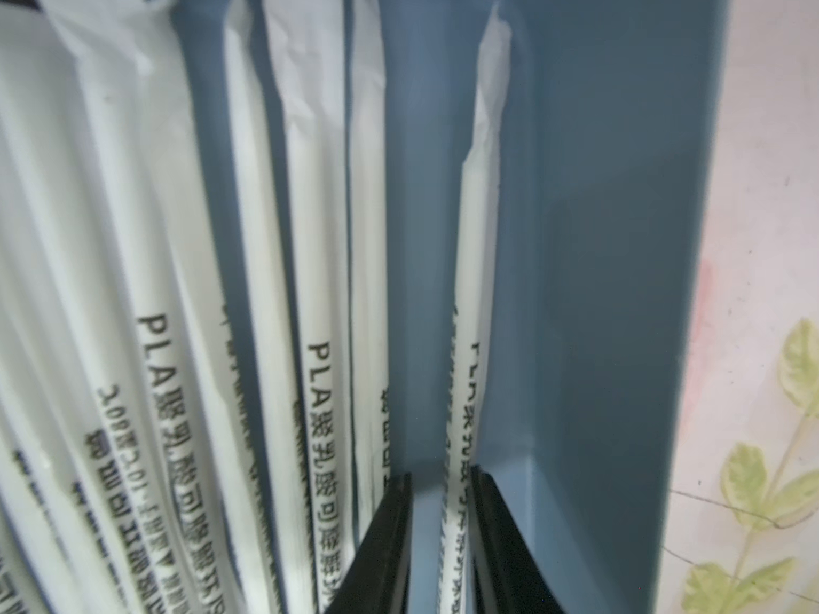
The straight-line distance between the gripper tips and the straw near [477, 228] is 67 millimetres.
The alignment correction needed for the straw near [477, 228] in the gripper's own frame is 9 millimetres right and 63 millimetres up.
